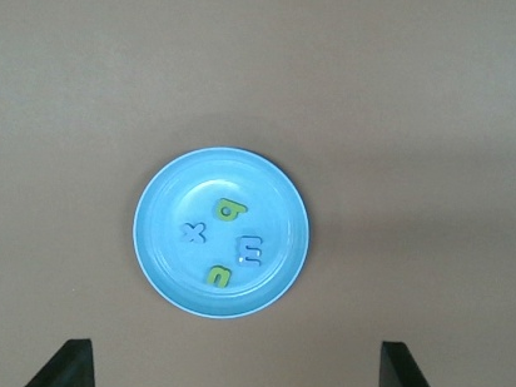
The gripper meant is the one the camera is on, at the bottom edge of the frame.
Input: Tell me the sideways distance I'd have to cover to line up with the blue plate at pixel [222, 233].
A) right 0.043 meters
B) left 0.043 meters
Output: B
Input: From the tips of the fingers, how far forward along the approach axis is the blue plate?
A) 0.408 meters
B) 0.203 meters
C) 0.820 meters
Output: A
